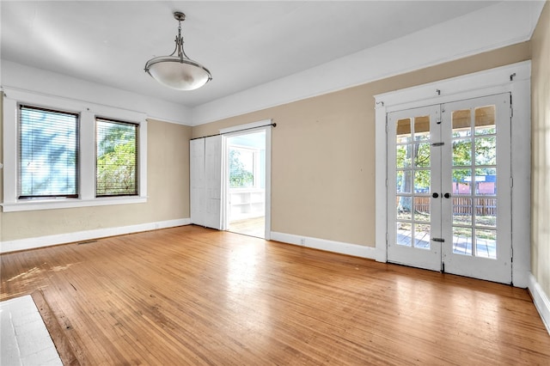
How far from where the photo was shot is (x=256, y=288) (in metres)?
2.79

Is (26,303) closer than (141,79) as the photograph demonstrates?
Yes

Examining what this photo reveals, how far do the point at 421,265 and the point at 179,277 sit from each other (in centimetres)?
317

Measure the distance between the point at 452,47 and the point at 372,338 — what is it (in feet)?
11.4

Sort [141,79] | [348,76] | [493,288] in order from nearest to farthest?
[493,288] → [348,76] → [141,79]

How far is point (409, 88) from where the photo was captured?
3.45 metres

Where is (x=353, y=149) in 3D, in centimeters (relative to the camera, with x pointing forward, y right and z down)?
(394, 124, -52)

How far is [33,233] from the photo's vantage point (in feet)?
14.5

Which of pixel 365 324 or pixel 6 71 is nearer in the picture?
pixel 365 324

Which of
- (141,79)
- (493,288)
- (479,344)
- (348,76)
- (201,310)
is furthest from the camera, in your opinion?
(141,79)

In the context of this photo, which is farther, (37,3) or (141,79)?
(141,79)

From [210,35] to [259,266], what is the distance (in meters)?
3.29

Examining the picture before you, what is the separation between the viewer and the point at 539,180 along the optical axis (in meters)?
2.40

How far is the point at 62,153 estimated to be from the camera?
15.6 feet

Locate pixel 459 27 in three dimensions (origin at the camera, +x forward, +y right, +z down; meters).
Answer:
(3.08, 2.27, -1.91)

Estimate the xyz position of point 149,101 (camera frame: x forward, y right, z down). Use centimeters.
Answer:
(593, -299, -193)

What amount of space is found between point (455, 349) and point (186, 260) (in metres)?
3.28

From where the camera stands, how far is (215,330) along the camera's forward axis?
6.57 ft

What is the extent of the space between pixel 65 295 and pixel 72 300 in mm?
205

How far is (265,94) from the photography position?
16.9 ft

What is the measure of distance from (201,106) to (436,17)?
5273mm

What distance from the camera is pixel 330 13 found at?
3.02 metres

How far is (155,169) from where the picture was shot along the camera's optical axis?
609 centimetres
